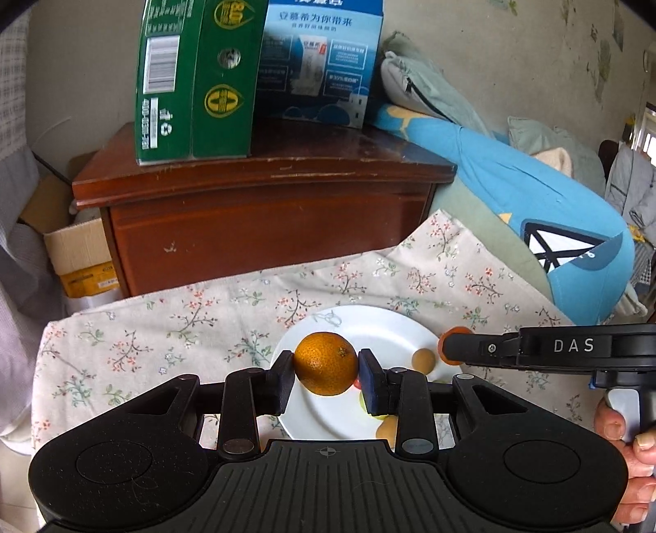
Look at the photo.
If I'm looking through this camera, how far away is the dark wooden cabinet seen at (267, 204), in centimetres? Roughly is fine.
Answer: About 33 cm.
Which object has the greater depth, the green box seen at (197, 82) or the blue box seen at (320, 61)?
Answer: The blue box.
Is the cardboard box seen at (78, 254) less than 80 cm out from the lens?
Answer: Yes.
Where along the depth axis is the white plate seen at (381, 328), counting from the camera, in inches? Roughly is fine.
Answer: About 14 in.
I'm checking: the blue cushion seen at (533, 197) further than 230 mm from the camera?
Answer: Yes.
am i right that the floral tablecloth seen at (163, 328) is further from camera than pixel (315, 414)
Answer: Yes.
